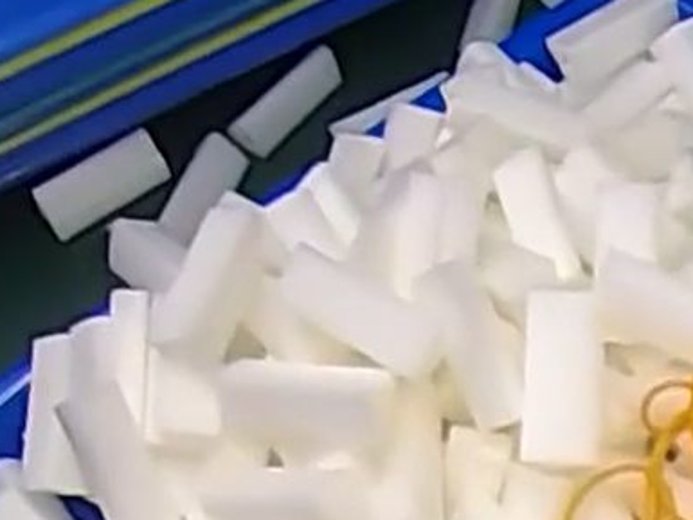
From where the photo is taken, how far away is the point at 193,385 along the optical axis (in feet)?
1.18

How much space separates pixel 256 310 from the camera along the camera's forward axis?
0.39 meters

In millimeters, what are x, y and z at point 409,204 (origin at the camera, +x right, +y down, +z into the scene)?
(17, -15, 370)

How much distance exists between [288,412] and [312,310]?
2.8cm

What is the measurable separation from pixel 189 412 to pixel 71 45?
0.437 feet

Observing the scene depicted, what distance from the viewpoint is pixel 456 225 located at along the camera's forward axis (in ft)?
1.17

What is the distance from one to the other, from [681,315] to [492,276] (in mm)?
52

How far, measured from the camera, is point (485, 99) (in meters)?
0.42

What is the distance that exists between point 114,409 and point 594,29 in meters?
0.21

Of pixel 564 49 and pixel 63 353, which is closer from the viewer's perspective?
pixel 63 353

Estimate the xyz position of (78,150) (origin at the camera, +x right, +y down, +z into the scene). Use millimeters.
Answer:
(-91, -37, 466)

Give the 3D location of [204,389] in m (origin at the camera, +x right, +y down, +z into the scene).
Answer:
(-0.037, 0.034, 0.359)

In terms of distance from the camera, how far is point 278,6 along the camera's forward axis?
469 millimetres

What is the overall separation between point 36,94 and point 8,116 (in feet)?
0.04

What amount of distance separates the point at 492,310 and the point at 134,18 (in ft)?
0.50

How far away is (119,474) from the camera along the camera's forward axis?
0.36 meters

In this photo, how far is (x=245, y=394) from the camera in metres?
0.35

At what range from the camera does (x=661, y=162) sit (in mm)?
400

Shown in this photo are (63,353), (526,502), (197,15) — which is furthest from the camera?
(197,15)

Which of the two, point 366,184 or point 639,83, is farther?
point 639,83

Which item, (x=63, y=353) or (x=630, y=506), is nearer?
(x=630, y=506)

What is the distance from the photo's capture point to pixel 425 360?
1.166 feet

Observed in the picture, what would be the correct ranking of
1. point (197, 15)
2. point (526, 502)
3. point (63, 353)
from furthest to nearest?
point (197, 15) → point (63, 353) → point (526, 502)
